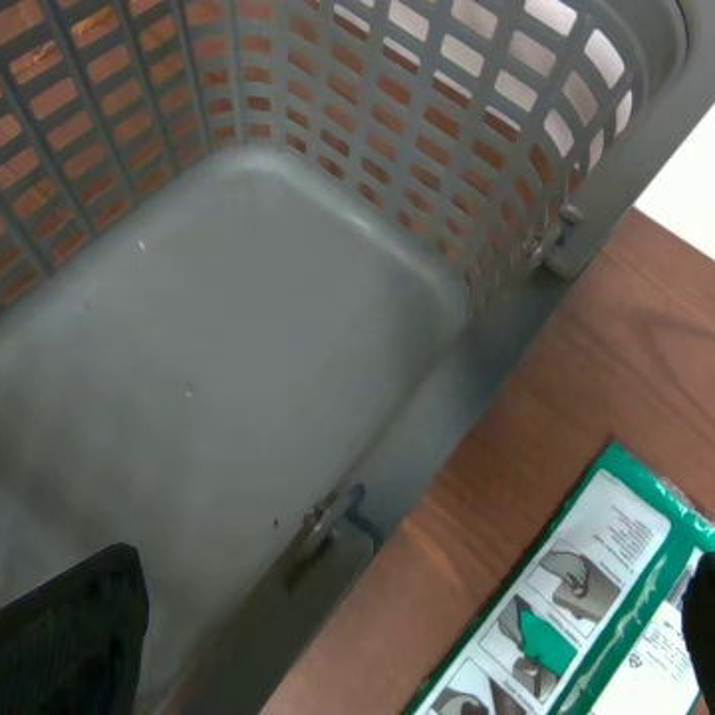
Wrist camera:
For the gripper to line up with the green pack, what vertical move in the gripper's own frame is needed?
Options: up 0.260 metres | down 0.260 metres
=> down 0.260 metres
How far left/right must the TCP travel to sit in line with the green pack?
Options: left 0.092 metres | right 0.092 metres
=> right 0.092 metres
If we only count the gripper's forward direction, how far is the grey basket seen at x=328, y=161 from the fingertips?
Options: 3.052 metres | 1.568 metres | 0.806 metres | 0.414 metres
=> 0.414 metres
